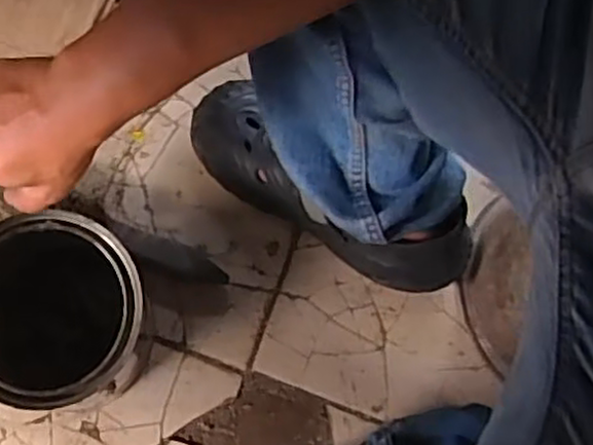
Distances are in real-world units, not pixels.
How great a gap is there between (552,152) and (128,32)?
10.02 inches

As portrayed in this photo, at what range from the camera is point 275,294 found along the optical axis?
0.70 m

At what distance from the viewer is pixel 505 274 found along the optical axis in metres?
0.64

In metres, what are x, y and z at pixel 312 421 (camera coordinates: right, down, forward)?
(0.013, 0.185, 0.682)

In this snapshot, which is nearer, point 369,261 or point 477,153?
point 477,153

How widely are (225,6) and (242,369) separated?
0.41m

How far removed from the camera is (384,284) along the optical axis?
2.304ft

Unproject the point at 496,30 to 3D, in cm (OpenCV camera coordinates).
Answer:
(10.9, -10.7, 43.4)

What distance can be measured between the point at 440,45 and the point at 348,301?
315mm

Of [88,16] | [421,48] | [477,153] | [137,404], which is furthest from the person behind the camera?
[88,16]

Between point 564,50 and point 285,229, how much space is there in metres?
0.34

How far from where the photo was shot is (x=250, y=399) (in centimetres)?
67.8

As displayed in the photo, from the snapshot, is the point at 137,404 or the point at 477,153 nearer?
the point at 477,153

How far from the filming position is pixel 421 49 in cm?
45.4

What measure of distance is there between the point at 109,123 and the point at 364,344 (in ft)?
1.25

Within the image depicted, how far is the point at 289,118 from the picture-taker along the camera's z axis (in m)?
0.59

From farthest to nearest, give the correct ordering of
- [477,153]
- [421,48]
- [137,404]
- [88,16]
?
1. [88,16]
2. [137,404]
3. [477,153]
4. [421,48]

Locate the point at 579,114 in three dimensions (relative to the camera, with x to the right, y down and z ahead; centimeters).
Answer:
(15.4, -6.0, 44.2)

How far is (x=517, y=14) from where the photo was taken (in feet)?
1.41

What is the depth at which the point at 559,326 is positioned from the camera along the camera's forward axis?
1.284 feet

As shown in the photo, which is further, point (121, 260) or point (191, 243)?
point (191, 243)

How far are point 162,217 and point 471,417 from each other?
331 millimetres

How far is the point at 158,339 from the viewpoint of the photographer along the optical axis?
2.202 feet
